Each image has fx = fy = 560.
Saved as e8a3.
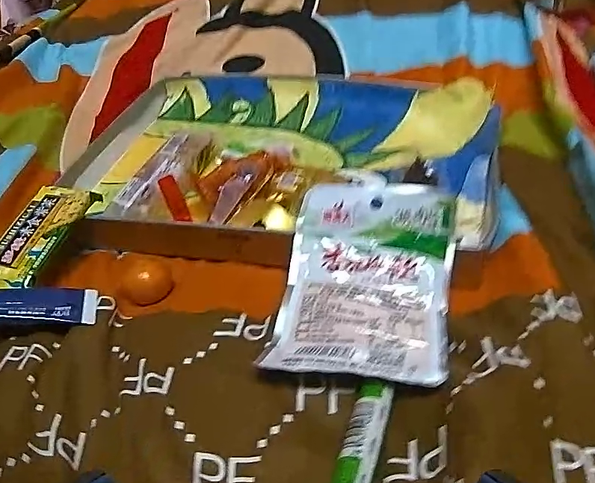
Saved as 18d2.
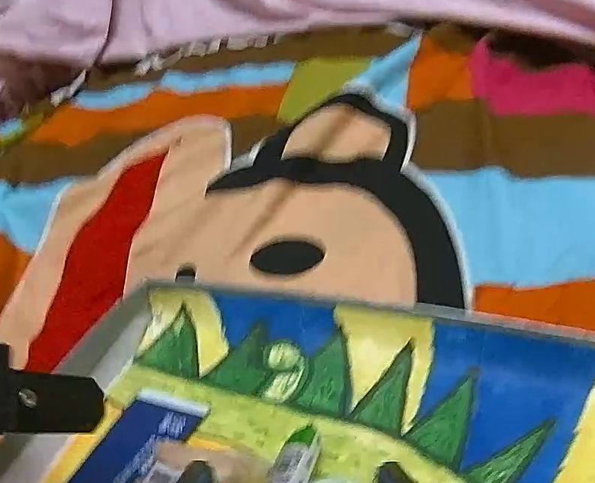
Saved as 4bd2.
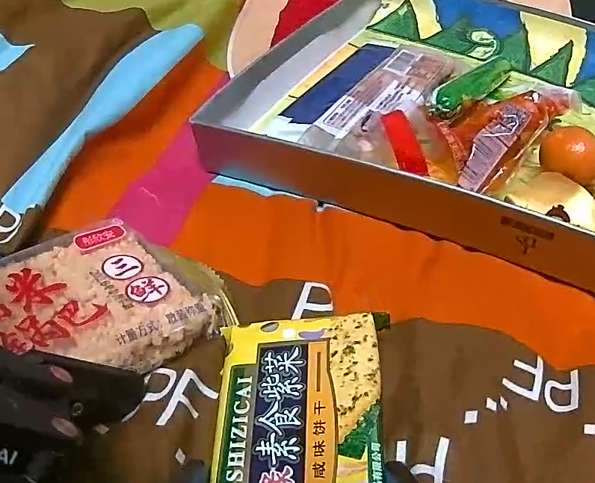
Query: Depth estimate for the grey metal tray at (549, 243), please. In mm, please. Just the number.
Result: 224
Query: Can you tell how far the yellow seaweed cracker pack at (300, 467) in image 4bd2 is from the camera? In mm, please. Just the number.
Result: 135
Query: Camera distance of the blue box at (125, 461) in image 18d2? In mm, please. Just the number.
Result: 247
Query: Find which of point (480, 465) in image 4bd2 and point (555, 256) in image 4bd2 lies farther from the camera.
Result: point (555, 256) in image 4bd2
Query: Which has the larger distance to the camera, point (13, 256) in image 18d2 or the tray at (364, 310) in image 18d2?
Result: point (13, 256) in image 18d2
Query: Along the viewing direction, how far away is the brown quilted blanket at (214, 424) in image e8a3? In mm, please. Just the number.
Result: 270
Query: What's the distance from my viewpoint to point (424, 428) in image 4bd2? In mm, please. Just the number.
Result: 170
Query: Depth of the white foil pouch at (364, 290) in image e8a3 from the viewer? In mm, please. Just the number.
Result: 333
